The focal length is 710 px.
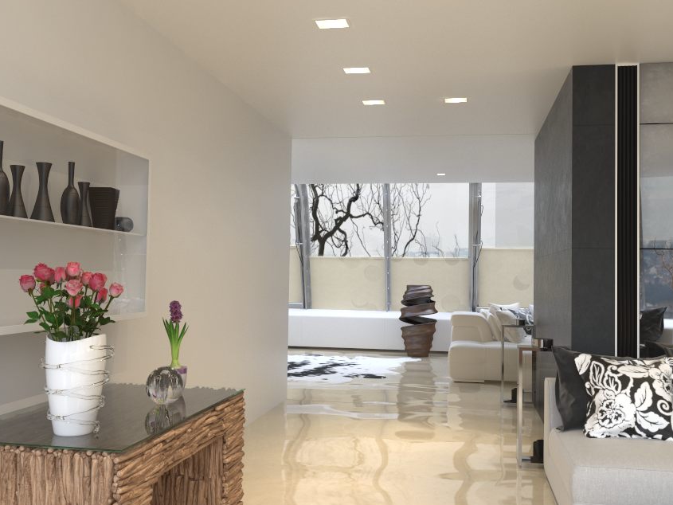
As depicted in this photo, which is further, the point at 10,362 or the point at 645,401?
the point at 645,401

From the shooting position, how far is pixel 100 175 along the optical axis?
3472 mm

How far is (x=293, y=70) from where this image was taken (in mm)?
5290

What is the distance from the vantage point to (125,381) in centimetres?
411

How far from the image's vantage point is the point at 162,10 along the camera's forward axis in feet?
13.5

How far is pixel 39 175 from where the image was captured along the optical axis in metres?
2.98

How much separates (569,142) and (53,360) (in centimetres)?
396

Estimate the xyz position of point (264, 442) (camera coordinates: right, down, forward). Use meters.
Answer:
(-0.59, 1.55, 5.77)

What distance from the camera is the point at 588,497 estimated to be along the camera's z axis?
361 centimetres

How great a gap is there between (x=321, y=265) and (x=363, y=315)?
127 centimetres

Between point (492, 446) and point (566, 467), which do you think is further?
point (492, 446)

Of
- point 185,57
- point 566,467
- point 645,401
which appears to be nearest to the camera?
point 566,467

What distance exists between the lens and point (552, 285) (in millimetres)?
6113

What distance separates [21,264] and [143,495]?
41.1 inches

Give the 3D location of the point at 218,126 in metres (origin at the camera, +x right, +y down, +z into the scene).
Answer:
(-0.93, -1.00, 5.59)

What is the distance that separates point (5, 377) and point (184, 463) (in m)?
1.00

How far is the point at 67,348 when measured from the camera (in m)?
2.61

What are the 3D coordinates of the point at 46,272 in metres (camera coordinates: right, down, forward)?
(-1.07, 0.07, 2.61)

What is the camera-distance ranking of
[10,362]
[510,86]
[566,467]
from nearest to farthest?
[10,362]
[566,467]
[510,86]

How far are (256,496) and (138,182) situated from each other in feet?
6.68

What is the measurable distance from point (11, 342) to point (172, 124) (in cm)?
209

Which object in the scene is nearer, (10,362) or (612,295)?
(10,362)

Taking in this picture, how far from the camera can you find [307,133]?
7628 millimetres
